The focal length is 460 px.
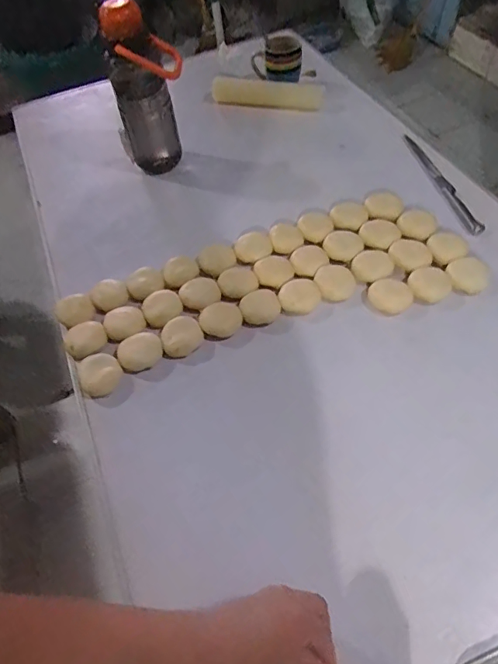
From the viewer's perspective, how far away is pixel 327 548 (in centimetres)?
54.3

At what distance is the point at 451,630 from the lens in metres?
0.471

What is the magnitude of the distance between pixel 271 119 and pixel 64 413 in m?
1.122

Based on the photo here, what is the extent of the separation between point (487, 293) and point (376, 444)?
0.313m

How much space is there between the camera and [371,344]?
2.219ft

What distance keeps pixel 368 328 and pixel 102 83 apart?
1.008 metres

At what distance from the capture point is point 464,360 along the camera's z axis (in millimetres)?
653

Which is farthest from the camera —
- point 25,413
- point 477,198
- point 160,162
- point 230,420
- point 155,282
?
point 25,413

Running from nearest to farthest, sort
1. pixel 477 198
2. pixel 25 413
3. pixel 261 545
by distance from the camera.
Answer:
1. pixel 261 545
2. pixel 477 198
3. pixel 25 413

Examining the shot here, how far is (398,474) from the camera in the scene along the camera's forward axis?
1.879 feet

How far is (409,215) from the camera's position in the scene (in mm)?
810

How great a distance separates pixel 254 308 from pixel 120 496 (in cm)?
33.4

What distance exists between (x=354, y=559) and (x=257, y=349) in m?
0.309

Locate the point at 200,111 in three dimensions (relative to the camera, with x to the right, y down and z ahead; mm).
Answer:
(-119, -541, 1128)

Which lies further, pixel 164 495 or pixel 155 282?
pixel 155 282

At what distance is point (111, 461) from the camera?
0.637 metres

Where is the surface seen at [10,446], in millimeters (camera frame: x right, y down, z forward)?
(-764, 366, 1474)

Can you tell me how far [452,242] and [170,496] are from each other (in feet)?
1.972

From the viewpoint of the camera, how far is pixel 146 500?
2.054 ft

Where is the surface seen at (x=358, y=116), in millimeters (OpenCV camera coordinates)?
(225, -442, 946)

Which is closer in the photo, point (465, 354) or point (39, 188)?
point (465, 354)

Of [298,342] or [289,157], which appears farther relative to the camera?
[289,157]

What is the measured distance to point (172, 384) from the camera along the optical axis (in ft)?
2.224
